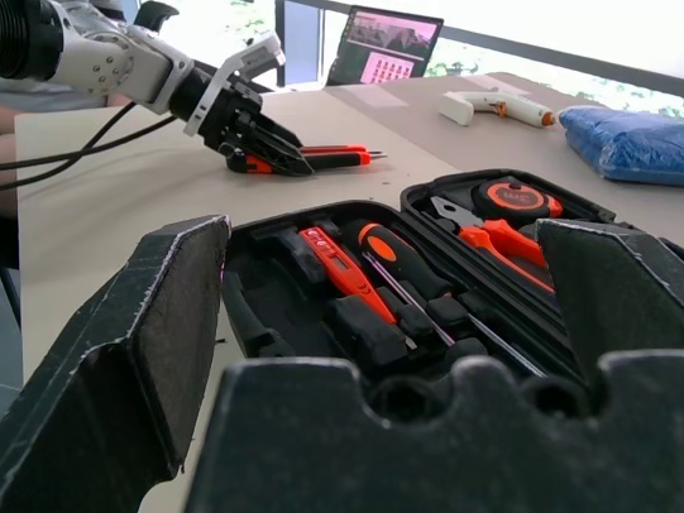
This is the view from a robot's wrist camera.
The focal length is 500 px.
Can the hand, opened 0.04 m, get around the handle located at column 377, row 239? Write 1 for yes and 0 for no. 1
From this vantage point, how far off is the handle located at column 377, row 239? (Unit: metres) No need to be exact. around 0.34 m
